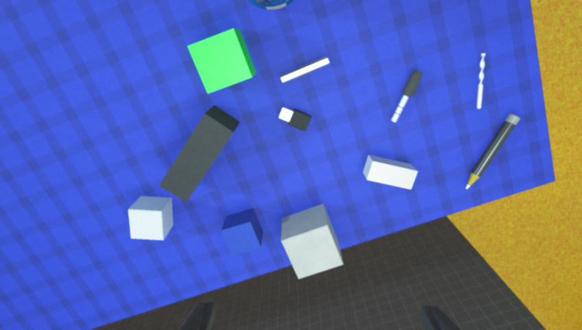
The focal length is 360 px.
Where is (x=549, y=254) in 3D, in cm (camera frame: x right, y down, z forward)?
(88.3, 30.6, 121.5)

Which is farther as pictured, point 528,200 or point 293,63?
point 528,200

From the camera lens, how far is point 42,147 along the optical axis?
39.5cm

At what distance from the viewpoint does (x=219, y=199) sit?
16.38 inches

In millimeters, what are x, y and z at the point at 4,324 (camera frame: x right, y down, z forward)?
(-385, 215, 478)

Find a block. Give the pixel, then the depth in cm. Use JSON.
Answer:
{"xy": [222, 60], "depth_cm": 32.1}

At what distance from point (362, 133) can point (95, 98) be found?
0.288 metres

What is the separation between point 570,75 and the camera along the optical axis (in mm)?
1017

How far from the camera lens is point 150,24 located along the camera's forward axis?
1.158 feet

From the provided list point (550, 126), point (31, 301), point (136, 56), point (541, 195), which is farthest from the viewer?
point (541, 195)

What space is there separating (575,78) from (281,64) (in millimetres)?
1062

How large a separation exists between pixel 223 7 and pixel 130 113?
0.149m

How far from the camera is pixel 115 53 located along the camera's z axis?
0.362m

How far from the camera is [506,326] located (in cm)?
63.3

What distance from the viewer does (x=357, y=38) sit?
0.357m

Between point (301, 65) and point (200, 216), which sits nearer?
point (301, 65)

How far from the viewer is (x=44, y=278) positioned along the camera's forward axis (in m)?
0.453

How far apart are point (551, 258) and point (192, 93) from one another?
4.480 feet

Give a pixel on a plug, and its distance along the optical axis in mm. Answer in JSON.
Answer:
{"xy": [296, 118], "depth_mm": 374}
